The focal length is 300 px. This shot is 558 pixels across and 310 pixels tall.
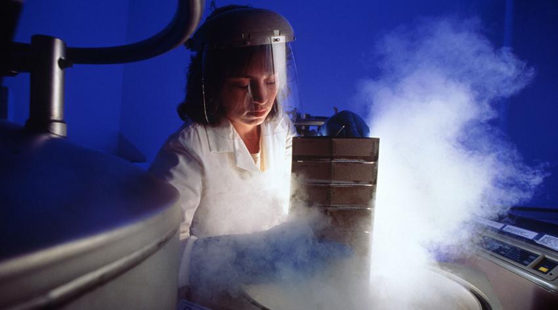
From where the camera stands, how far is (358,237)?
79cm

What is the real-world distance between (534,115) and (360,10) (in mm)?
1405

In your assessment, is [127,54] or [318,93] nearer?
[127,54]

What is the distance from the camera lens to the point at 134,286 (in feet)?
0.90

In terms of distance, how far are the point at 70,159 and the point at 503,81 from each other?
2.41 meters

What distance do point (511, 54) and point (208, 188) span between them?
226 cm

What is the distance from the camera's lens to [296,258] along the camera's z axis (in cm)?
79

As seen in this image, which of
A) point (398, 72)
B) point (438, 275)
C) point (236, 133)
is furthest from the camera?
point (398, 72)

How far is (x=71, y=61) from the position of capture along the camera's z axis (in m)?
0.52

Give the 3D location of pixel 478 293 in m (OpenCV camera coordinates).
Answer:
(0.54, 0.37, 0.82)

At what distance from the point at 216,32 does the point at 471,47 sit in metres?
1.87

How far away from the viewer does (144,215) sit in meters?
0.29

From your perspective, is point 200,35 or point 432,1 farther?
point 432,1

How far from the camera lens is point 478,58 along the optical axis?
6.32 feet

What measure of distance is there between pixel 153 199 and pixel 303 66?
6.76 ft

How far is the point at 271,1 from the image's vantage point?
2336mm

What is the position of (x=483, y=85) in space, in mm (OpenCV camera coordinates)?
(1248, -423, 1845)

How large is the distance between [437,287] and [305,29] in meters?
1.93

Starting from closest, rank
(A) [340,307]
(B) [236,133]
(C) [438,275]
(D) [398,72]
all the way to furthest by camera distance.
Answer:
1. (A) [340,307]
2. (C) [438,275]
3. (B) [236,133]
4. (D) [398,72]

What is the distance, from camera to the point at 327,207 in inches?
31.0

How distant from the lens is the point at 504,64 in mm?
2014

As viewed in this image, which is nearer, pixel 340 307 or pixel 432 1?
pixel 340 307

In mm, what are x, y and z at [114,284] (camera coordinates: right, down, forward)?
(-137, 108, 252)
